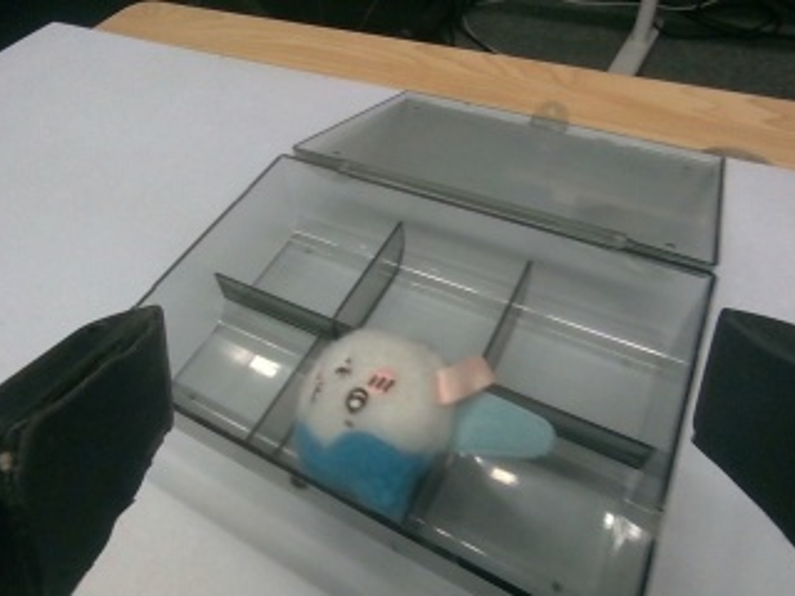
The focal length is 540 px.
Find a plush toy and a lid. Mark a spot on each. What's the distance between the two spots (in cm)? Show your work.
Plush toy: at (378, 415), depth ~ 16.2 cm
Lid: at (617, 192), depth ~ 27.2 cm
Difference across the image ~ 15.0 cm
Depth difference = 27.2 - 16.2 = 11.0 cm
Distance = sqrt(difference across the image**2 + depth difference**2) = sqrt(15.0**2 + 11.0**2) = 18.6 cm
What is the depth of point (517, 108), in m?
0.361
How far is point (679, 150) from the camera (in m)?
0.286
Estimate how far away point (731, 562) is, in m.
0.168
